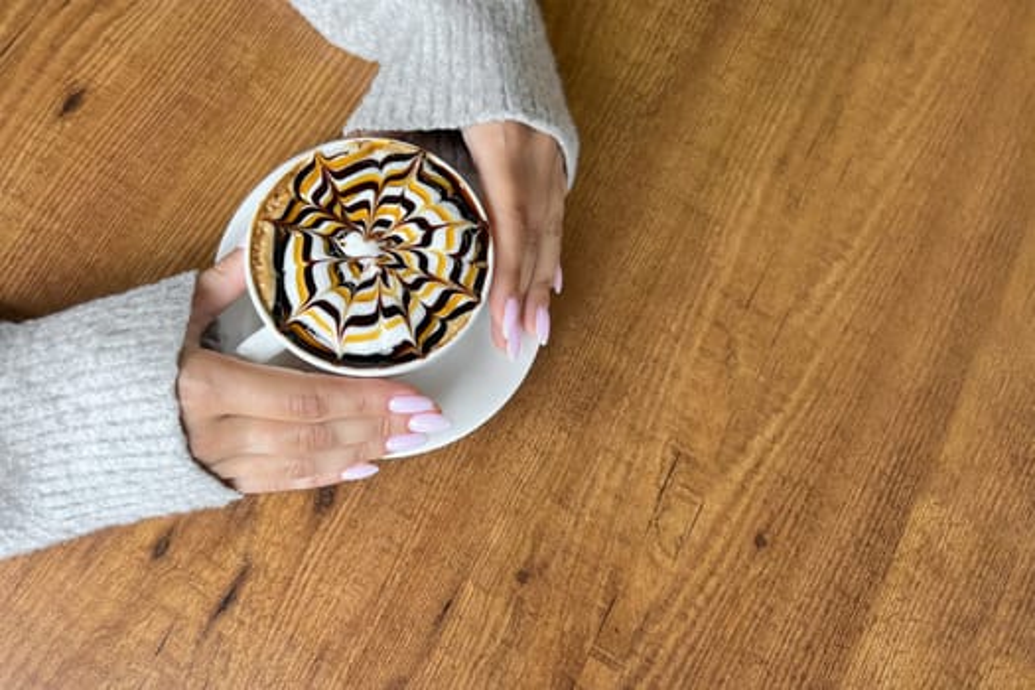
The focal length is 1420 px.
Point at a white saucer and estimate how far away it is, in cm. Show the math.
Pixel: (440, 381)
Endpoints: (219, 251), (503, 401)
Size in the image = √((503 - 219)² + (401 - 251)²) = 321 px
Physical size ≈ 14.6 cm
Distance = focal length × physical size / size in the image = 1420 × 14.6 / 321 = 64.6 cm
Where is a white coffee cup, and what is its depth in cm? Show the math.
Pixel: (282, 344)
Endpoints: (255, 361), (462, 176)
Size in the image = √((462 - 255)² + (361 - 176)²) = 278 px
Physical size ≈ 12.2 cm
Distance = focal length × physical size / size in the image = 1420 × 12.2 / 278 = 62.3 cm
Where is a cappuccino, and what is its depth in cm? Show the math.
Pixel: (369, 255)
Endpoints: (251, 267), (487, 243)
Size in the image = √((487 - 251)² + (267 - 243)²) = 237 px
Physical size ≈ 10.1 cm
Distance = focal length × physical size / size in the image = 1420 × 10.1 / 237 = 60.5 cm
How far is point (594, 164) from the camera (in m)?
0.698
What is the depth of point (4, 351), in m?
0.638
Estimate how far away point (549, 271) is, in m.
0.666
